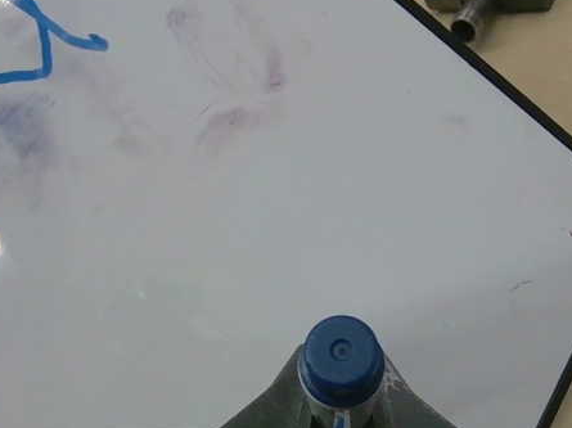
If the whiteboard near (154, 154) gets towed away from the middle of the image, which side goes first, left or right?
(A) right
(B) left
(B)
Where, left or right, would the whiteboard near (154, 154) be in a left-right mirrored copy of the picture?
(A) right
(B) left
(A)
